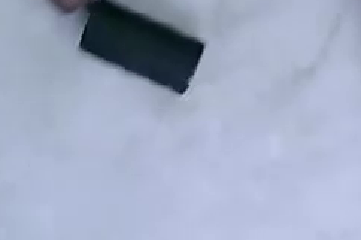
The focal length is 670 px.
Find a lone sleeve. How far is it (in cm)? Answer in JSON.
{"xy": [141, 46], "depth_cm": 19.7}
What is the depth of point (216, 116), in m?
0.22
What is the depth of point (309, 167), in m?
0.22
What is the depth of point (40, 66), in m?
0.21
